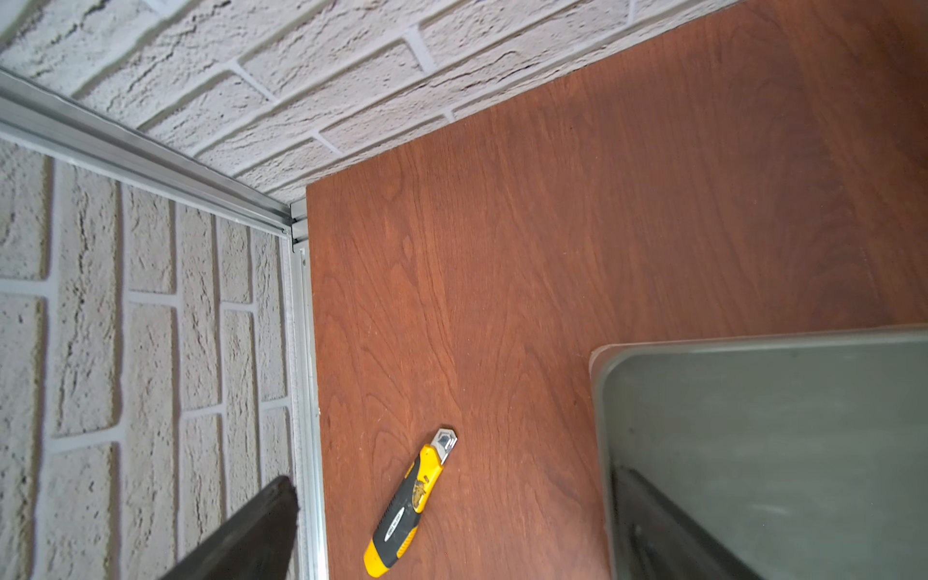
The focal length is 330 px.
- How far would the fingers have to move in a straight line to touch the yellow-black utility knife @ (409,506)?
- Estimated at 28.1 cm.
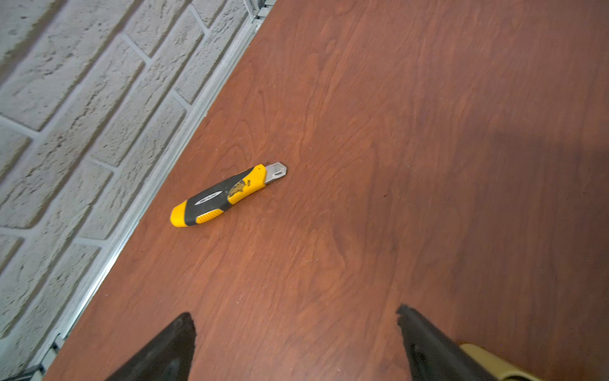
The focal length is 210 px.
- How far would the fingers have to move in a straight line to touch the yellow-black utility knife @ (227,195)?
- Estimated at 20.2 cm.
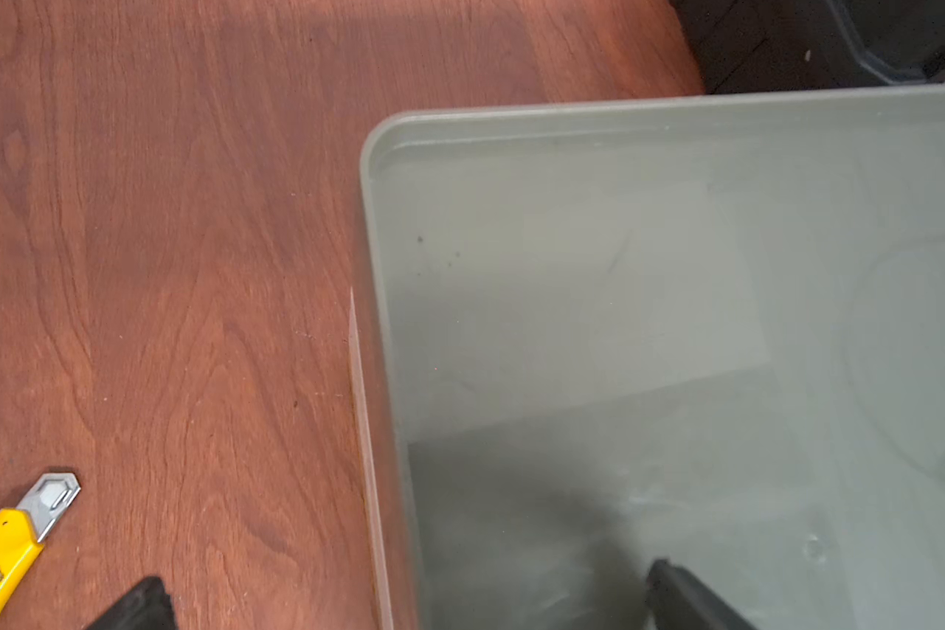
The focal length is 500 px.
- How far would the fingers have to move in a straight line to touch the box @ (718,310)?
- Estimated at 9.3 cm.
